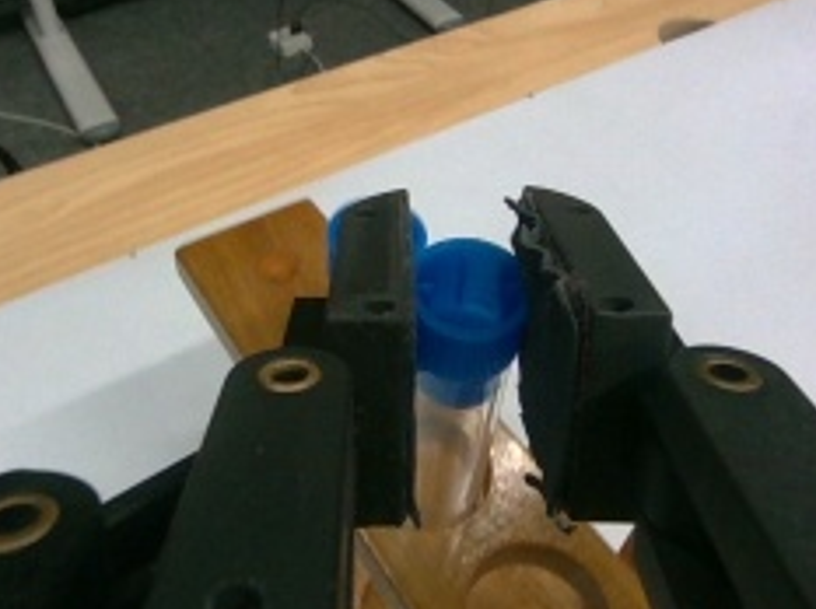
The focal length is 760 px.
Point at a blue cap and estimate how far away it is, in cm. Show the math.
Pixel: (471, 292)
Edge pixels: (472, 239), (472, 404)
Size in pixels = 404 - 239 = 165 px
Physical size ≈ 2.1 cm
Distance from the camera = focal length × physical size / size in pixels = 760 × 2.1 / 165 = 9.7 cm
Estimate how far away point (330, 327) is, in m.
0.08
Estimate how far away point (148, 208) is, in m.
0.33
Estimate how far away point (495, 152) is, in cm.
33.7
